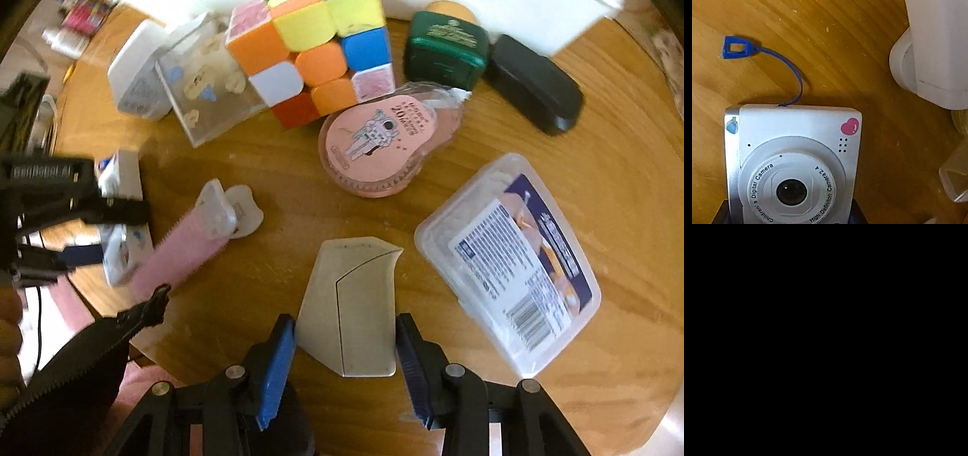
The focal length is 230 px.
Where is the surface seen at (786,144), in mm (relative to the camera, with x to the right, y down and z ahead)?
(-17, 13, 88)

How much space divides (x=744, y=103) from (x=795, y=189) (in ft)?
0.143

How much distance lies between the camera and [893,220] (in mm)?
133

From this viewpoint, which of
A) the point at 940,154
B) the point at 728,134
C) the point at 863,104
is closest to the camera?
the point at 728,134

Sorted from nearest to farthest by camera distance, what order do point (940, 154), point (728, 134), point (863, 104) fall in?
point (728, 134) < point (863, 104) < point (940, 154)

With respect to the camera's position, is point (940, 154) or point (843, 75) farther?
point (940, 154)

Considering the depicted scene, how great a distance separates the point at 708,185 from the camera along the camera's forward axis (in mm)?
98

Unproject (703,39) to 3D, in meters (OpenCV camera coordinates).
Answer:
(-0.053, -0.033, 0.086)

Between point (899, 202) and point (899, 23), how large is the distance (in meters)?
0.103

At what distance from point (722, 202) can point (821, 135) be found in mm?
64

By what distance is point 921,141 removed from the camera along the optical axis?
0.126 meters

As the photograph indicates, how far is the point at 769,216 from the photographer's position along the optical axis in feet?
0.287

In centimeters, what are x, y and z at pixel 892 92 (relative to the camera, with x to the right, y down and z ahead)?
(3.2, -1.1, 11.5)

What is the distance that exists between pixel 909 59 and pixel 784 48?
59mm

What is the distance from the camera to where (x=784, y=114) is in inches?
3.51

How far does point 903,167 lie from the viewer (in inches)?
4.95

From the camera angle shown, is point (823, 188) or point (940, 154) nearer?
point (823, 188)

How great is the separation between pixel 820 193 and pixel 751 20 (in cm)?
7.9

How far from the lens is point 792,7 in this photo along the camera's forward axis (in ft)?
0.307

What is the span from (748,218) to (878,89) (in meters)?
0.087

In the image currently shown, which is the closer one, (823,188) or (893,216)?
(823,188)

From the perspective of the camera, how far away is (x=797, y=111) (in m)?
0.090

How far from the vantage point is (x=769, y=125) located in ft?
0.290
